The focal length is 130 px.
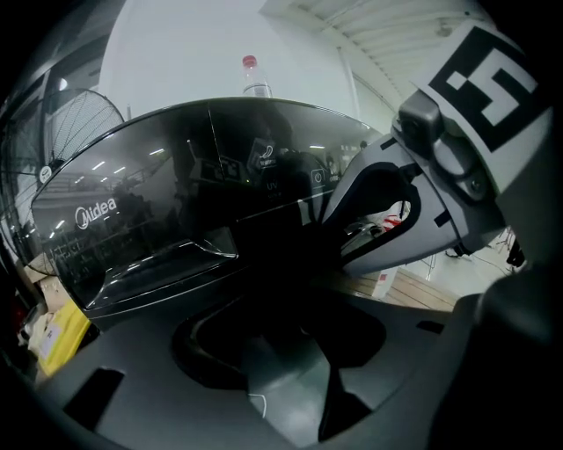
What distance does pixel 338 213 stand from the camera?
0.419 ft

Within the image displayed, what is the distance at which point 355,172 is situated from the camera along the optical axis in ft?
0.360

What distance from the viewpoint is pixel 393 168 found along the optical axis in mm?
82

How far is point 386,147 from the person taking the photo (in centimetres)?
8.3

